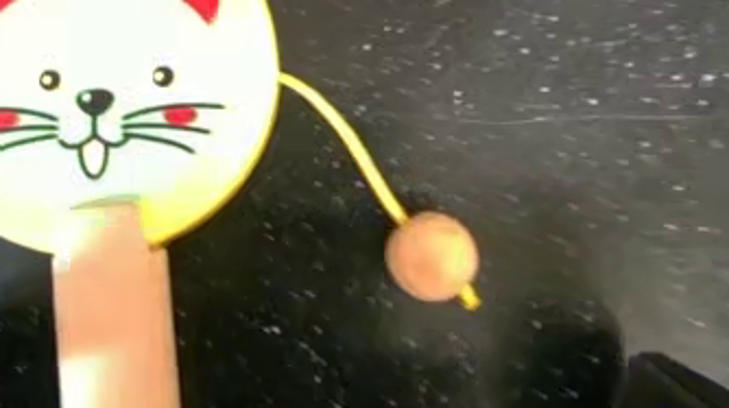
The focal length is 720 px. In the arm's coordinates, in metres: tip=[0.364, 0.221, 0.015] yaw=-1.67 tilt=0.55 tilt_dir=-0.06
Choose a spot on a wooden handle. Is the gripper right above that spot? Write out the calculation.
Wooden handle: at (118, 372)
Going straight down, the gripper lands at: (278, 347)
Gap right in the image ≈ -0.018 m
Gap up in the image ≈ 0.001 m
Image right, in the arm's axes = (cos(yaw), sin(yaw)) = (cos(-1.67), sin(-1.67)) = (-0.099, -0.995)
Image up, in the arm's axes = (-sin(yaw), cos(yaw)) = (0.995, -0.099)
Move = gap right × image right + gap up × image up = -0.018 × (-0.099, -0.995) + 0.001 × (0.995, -0.099) = (0.003, 0.018) m
New position = tip + move = (0.364, 0.221) + (0.003, 0.018) = (0.367, 0.239) m
Distance to move = √(0.003² + 0.018²) = 0.018 m
Lined up (within 0.02 m)? 0.018 < 0.02, so yes
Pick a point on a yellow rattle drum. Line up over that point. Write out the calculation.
Yellow rattle drum: at (99, 86)
Going straight down, the gripper lands at: (278, 347)
Gap right in the image ≈ -0.024 m
Gap up in the image ≈ 0.036 m
Image right, in the arm's axes = (cos(yaw), sin(yaw)) = (cos(-1.67), sin(-1.67)) = (-0.099, -0.995)
Image up, in the arm's axes = (-sin(yaw), cos(yaw)) = (0.995, -0.099)
Move = gap right × image right + gap up × image up = -0.024 × (-0.099, -0.995) + 0.036 × (0.995, -0.099) = (0.038, 0.020) m
New position = tip + move = (0.364, 0.221) + (0.038, 0.020) = (0.402, 0.241) m
Distance to move = √(0.038² + 0.020²) = 0.043 m
Already lined up (within 0.02 m)? 0.043 ≥ 0.02, so no
